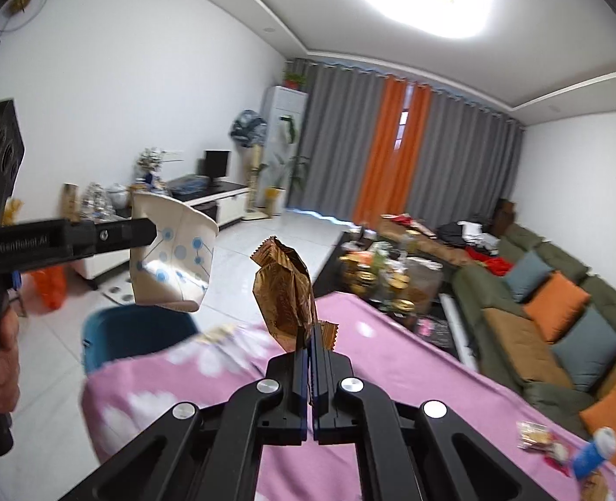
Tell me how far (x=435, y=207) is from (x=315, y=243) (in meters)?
1.744

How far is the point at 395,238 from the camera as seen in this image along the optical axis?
2069 millimetres

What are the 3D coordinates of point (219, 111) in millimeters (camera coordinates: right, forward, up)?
(-916, 2412, 1464)

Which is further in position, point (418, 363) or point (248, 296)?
point (248, 296)

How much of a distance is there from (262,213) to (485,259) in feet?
8.450

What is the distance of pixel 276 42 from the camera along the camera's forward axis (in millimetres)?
2553

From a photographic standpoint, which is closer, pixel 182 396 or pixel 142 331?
pixel 182 396

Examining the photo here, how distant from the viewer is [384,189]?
3411mm

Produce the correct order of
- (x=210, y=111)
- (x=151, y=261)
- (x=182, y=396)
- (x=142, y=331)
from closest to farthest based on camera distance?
(x=151, y=261)
(x=182, y=396)
(x=142, y=331)
(x=210, y=111)

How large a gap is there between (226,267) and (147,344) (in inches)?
61.04

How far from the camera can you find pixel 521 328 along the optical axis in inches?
44.68

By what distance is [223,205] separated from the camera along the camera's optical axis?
2.492 metres

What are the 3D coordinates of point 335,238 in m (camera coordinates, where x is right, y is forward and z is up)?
(0.319, 3.083, 0.134)

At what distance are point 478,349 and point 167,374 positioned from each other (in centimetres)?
172.5

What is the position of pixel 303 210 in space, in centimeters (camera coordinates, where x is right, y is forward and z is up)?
(-5.9, 384.3, 57.5)

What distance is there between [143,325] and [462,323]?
6.781 feet

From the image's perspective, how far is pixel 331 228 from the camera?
11.224 ft

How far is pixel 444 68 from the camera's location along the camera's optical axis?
225.8 centimetres

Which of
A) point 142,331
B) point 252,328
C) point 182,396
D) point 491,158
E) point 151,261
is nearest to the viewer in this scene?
point 151,261

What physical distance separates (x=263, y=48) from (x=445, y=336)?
11.352ft

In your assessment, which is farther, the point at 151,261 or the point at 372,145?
the point at 372,145

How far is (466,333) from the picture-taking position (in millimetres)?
1625

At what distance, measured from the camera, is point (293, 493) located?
150mm
